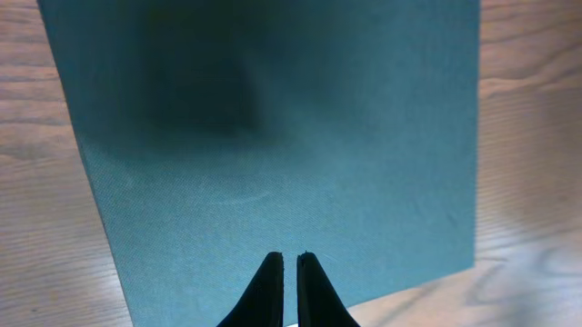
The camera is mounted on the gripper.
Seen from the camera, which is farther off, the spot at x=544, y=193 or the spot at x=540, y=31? The spot at x=544, y=193
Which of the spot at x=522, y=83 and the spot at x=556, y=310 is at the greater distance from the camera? The spot at x=556, y=310
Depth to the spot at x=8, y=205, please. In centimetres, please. 18.6 centimetres
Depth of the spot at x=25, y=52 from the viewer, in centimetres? 17.4 centimetres
